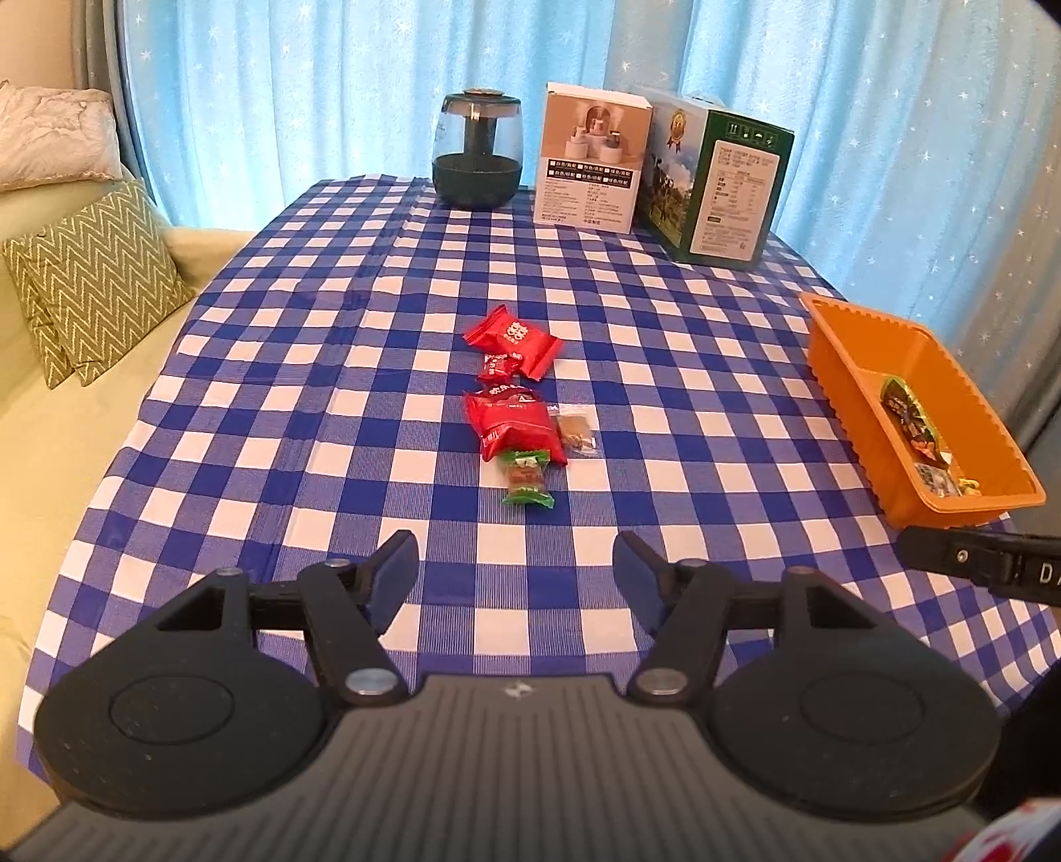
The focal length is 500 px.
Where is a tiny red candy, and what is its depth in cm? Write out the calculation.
Pixel: (499, 333)
Edges: (481, 321), (551, 364)
Apparent size = sqrt((551 - 481)^2 + (364 - 321)^2) = 82 px
Real size ≈ 6.6 cm
Depth = focal length * real size / apparent size = 500 * 6.6 / 82 = 40.2 cm
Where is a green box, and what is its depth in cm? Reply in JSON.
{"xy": [716, 166], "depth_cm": 48.9}
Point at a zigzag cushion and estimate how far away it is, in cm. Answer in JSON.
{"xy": [116, 274], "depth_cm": 80.5}
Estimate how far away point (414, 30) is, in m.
0.703
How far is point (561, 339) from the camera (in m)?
0.430
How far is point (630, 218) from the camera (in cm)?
61.7
